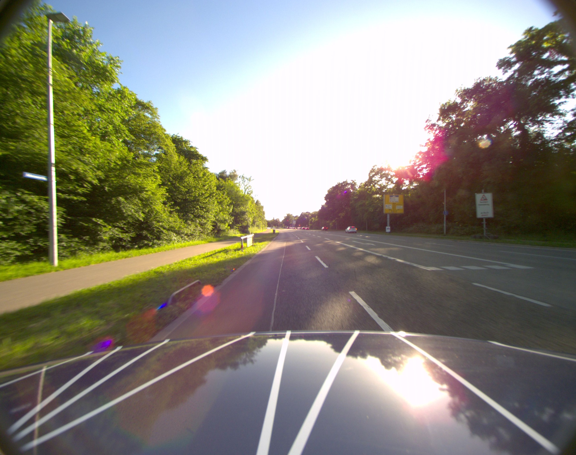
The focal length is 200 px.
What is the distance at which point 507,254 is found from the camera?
1046 centimetres

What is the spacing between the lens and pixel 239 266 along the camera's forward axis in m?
8.63

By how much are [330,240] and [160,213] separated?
15.9 meters

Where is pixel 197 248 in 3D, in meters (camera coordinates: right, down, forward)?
(-6.93, 1.43, 15.22)

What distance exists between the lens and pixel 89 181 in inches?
322

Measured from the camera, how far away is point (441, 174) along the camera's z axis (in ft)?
74.2

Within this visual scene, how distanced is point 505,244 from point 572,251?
3.31 m

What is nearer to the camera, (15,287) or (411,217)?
(15,287)

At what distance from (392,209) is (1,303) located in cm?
3668

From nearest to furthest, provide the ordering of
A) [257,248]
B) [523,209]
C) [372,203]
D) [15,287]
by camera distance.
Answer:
[15,287] < [257,248] < [523,209] < [372,203]

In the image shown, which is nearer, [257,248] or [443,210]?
[257,248]

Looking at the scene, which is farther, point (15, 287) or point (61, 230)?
point (61, 230)

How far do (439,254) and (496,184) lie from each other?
17.8 m

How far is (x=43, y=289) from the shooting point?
5.37 m

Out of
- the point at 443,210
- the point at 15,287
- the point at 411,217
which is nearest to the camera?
the point at 15,287

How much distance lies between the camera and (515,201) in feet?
64.4

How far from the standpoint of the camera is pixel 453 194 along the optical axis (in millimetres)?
28437

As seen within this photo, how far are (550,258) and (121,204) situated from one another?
66.8 ft

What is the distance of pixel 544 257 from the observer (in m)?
9.32

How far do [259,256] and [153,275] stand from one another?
5980 mm

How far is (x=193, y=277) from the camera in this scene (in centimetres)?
673

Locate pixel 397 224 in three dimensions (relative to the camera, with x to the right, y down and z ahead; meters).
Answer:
(20.56, -1.10, 38.52)

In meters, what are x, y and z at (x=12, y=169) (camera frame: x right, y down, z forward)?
(-10.19, -2.21, 7.46)
